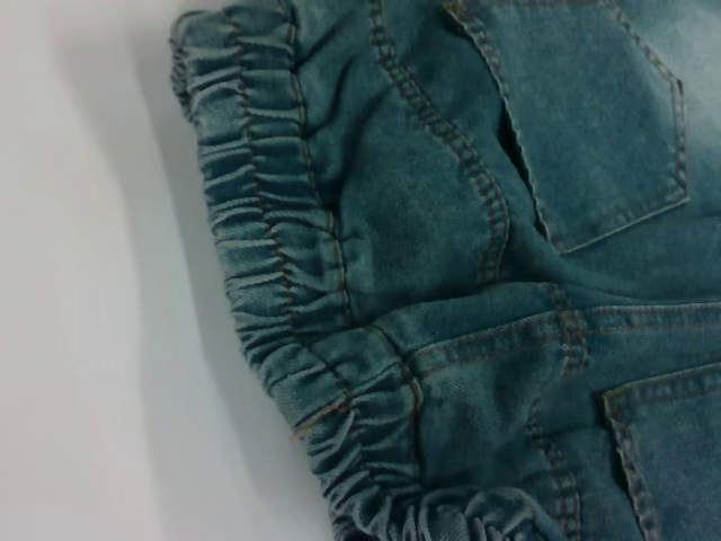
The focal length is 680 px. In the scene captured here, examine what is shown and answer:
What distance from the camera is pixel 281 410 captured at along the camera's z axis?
20.7cm

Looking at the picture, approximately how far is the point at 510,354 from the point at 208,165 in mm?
120

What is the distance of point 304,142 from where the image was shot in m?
0.230

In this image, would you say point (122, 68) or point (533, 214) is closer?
point (122, 68)

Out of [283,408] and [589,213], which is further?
[589,213]

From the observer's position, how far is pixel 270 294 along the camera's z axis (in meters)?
0.214

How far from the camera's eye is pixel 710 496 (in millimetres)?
288

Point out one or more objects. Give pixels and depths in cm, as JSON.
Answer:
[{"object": "pocket", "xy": [596, 124], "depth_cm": 31.9}, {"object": "gathered waistband", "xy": [272, 259], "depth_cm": 21.5}]

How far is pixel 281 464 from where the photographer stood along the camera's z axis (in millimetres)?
210

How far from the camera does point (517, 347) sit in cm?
24.1

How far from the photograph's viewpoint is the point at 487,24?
29.2 cm

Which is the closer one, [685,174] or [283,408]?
[283,408]

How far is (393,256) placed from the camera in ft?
0.754

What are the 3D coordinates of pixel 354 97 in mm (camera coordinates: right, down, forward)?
(0, -63, 245)

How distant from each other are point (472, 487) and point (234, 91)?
5.87 inches

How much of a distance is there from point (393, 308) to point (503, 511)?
0.071 meters

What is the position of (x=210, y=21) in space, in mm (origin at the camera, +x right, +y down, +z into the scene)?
(-45, -80, 220)

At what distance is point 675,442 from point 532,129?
0.144 m
